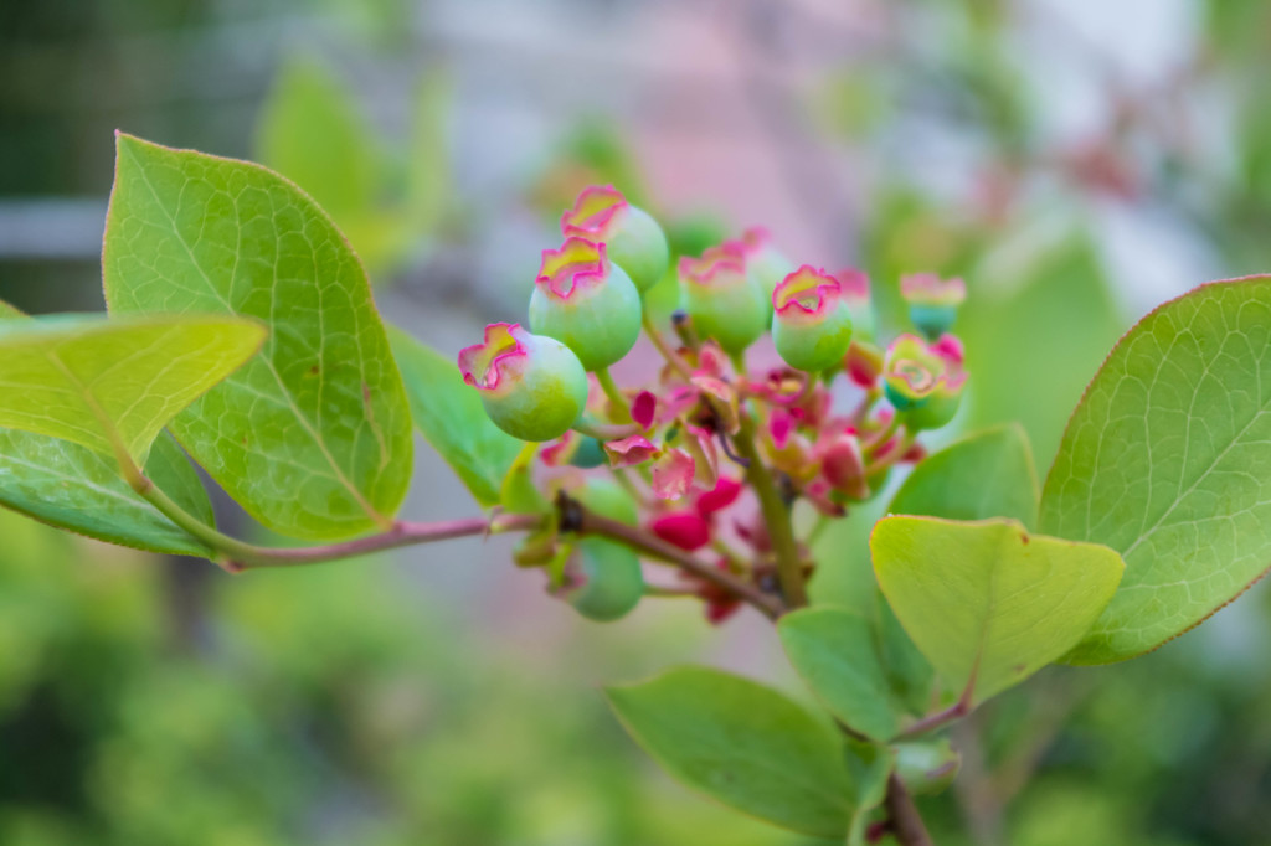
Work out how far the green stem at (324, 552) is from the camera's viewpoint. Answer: 12.8 centimetres
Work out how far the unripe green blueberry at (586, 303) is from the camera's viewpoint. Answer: 11.7 centimetres
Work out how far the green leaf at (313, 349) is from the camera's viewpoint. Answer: 12.6 centimetres
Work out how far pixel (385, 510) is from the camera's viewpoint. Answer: 13.4 centimetres
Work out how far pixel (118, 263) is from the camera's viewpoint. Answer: 12.1 centimetres
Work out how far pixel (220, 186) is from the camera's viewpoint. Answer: 12.2 centimetres
